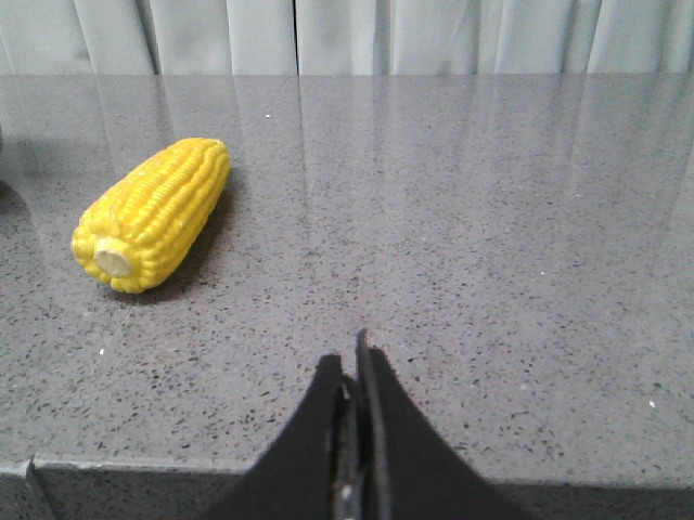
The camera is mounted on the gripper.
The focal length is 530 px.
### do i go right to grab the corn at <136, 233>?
Nope.

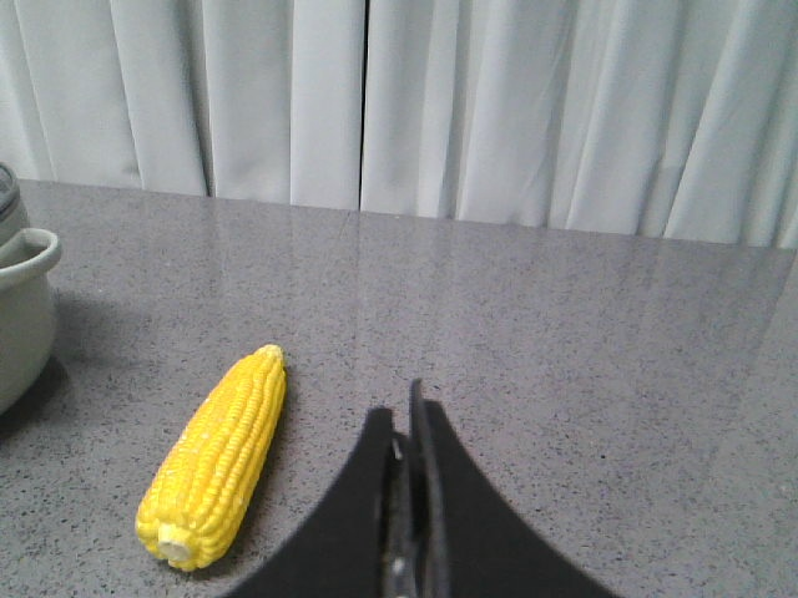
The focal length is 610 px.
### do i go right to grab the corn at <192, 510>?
Nope.

